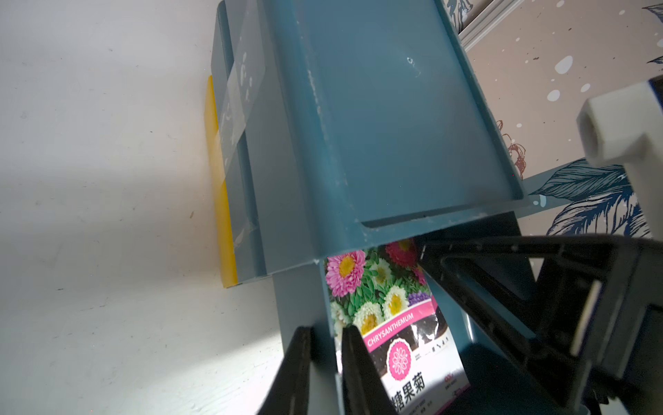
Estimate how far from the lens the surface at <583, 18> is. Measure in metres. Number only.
0.51
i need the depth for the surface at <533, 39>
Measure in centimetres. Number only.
58
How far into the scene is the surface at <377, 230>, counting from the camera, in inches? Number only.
3
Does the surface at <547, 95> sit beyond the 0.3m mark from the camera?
Yep.
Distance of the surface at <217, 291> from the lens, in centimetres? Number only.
25
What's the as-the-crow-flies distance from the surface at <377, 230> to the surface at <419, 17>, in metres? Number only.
0.17
